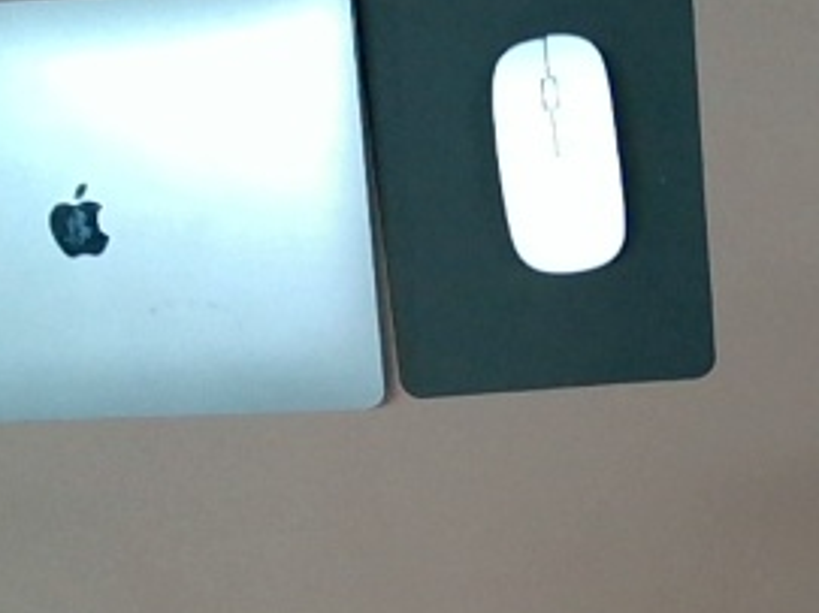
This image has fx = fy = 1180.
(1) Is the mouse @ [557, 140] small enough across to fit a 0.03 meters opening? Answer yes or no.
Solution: no
